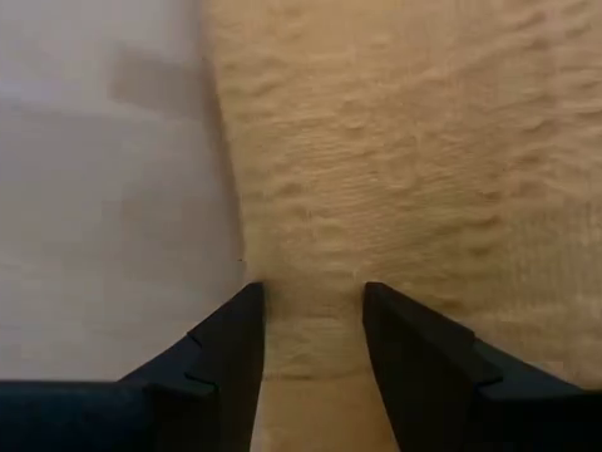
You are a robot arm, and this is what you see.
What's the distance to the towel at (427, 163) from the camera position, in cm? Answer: around 11.9 centimeters
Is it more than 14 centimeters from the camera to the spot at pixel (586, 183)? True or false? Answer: false
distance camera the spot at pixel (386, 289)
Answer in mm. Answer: around 98 millimeters
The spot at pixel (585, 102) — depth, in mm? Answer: around 116 millimeters
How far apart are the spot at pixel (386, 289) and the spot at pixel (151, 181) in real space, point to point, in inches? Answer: around 2.8 inches
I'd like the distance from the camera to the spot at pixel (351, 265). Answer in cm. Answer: around 11.6 centimeters
